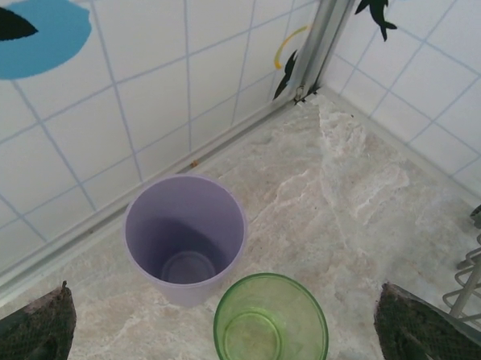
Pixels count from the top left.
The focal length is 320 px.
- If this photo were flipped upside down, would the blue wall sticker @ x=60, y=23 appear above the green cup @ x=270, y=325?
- no
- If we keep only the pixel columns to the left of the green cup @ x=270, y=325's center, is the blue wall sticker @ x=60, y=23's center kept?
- yes
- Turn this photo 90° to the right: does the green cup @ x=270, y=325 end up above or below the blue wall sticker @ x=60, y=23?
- below
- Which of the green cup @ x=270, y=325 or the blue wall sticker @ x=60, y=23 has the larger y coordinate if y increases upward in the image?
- the blue wall sticker
